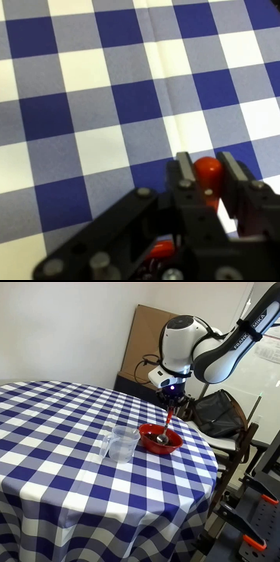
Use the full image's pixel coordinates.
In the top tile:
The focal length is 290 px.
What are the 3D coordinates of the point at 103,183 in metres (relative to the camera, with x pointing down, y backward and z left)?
(0.041, -0.269, 0.034)

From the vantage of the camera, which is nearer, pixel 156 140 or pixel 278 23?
pixel 156 140

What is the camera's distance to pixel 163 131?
28.9 centimetres

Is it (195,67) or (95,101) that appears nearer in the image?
(95,101)

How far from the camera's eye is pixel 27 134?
0.269 meters

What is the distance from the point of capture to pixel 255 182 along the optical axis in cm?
13.1

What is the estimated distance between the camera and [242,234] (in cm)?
13.0

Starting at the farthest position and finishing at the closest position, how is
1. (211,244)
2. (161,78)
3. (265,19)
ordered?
(265,19), (161,78), (211,244)

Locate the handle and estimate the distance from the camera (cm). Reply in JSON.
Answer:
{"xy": [208, 169], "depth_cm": 15.2}

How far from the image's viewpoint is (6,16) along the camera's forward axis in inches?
11.54

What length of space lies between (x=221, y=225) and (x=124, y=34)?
0.261 metres

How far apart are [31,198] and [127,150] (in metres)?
0.097

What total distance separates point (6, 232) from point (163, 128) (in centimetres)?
17.0

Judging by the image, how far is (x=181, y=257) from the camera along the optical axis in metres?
0.089

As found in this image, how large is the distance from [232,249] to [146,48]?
10.33 inches

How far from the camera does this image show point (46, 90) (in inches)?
11.07

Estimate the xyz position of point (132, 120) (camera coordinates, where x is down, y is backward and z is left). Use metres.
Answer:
(-0.019, -0.287, 0.007)

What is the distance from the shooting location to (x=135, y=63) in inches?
11.91
